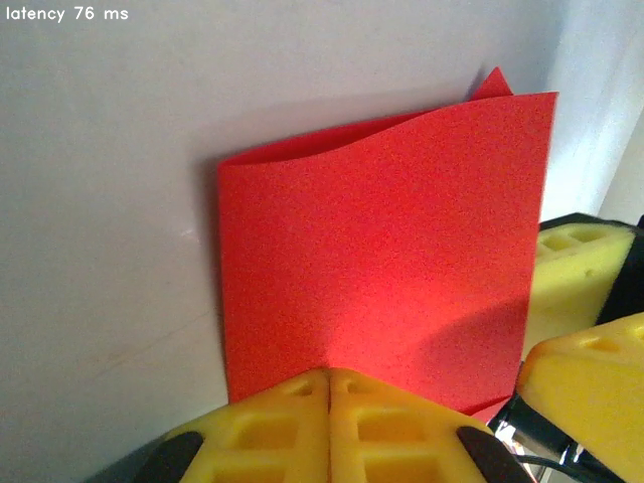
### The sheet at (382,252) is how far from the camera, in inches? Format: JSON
{"answer_in": 3.3}

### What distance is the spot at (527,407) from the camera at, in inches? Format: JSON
{"answer_in": 15.2}

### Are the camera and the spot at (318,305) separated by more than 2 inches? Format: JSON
{"answer": true}

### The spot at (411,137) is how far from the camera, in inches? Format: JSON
{"answer_in": 3.0}

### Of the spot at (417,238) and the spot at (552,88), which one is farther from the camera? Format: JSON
{"answer": "spot at (552,88)"}

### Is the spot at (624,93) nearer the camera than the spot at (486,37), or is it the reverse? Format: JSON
{"answer": "spot at (486,37)"}

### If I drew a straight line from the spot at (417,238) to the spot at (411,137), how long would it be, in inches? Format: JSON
{"answer_in": 0.9}

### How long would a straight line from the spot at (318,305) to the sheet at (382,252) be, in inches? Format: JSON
{"answer_in": 0.7}

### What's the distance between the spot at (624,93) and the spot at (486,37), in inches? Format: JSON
{"answer_in": 11.2}

